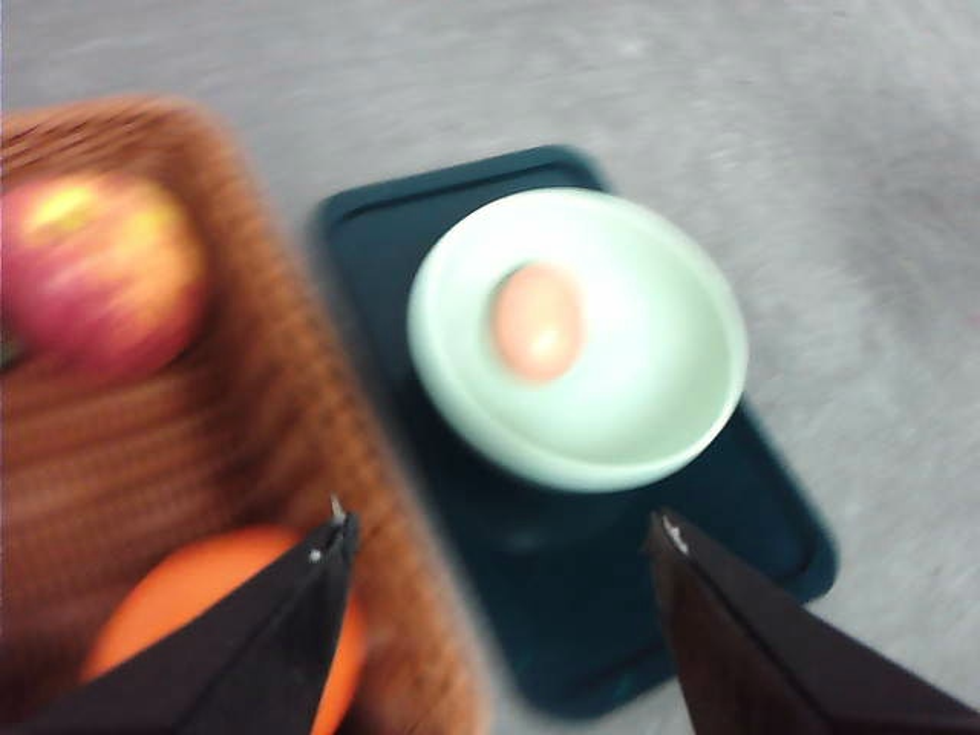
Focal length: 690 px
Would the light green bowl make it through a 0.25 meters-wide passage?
yep
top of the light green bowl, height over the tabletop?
approx. 0.060 meters
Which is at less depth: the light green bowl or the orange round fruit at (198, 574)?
the orange round fruit
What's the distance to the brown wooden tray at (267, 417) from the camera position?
approx. 0.275 meters
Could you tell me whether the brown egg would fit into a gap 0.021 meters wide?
nope
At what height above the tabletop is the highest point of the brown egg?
approx. 0.027 meters
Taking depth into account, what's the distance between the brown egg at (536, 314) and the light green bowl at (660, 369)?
approx. 0.065 meters
